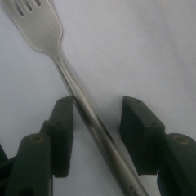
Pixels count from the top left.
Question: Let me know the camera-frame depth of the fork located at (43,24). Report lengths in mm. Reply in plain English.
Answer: The camera is 103 millimeters from the fork located at (43,24).

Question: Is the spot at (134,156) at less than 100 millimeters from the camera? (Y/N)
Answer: Y.

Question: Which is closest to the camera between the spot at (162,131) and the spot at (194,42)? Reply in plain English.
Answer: The nearer one is the spot at (162,131).

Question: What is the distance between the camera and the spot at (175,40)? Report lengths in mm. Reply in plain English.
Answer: Roughly 112 millimeters.

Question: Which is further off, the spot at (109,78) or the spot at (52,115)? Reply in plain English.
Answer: It's the spot at (109,78).

